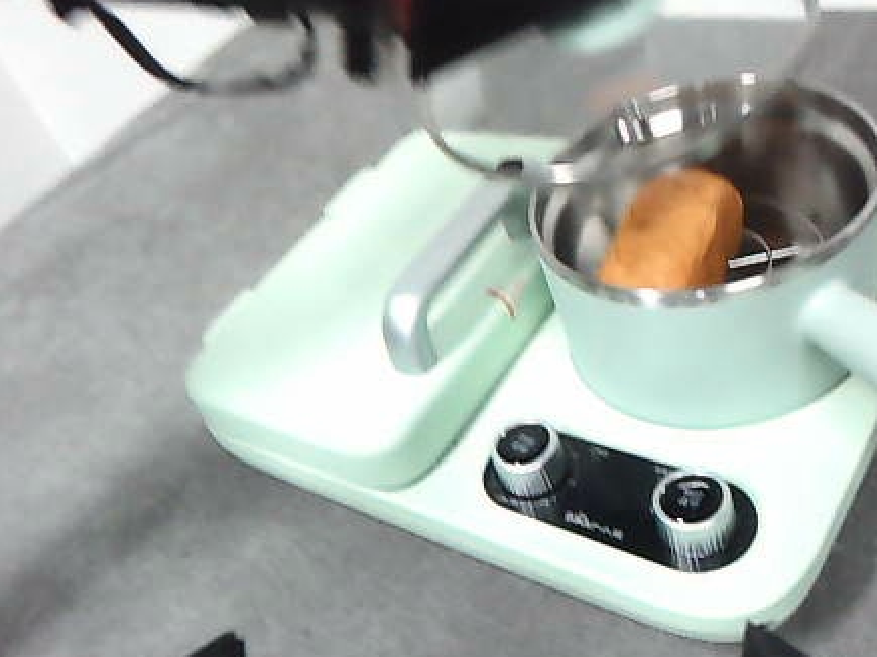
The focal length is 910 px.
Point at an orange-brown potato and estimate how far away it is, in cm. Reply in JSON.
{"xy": [680, 232], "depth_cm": 39.5}
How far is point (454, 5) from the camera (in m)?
0.34
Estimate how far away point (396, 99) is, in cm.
83.3
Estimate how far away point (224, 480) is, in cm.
57.2
